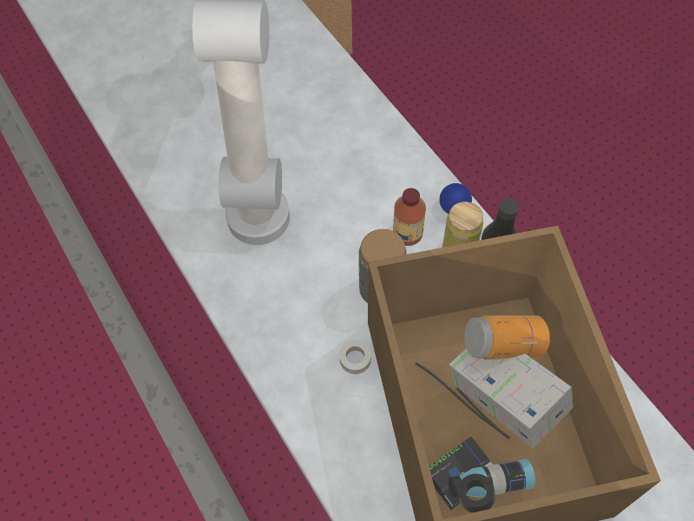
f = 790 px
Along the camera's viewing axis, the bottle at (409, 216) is 1.38 m out.
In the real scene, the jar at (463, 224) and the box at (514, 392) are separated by 0.32 m, point to point.
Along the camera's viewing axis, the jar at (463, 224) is 1.34 m out.
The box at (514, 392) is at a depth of 1.15 m.
